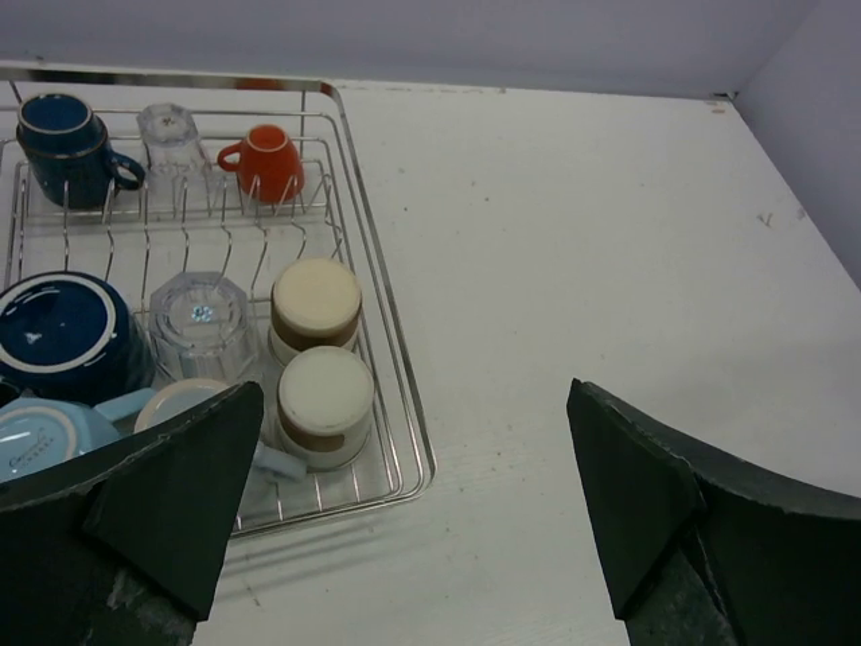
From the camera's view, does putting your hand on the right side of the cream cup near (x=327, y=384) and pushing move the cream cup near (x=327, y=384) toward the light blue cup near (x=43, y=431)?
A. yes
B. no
A

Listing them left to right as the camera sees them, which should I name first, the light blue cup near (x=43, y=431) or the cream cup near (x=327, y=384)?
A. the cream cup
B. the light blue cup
B

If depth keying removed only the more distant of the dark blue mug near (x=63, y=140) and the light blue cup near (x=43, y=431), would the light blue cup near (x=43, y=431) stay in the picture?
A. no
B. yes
B

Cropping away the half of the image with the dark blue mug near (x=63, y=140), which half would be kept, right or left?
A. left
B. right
B

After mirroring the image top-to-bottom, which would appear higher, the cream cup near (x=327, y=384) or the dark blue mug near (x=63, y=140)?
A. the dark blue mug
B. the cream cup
B

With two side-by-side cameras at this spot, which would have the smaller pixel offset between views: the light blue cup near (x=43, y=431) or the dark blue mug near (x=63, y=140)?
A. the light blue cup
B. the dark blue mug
B

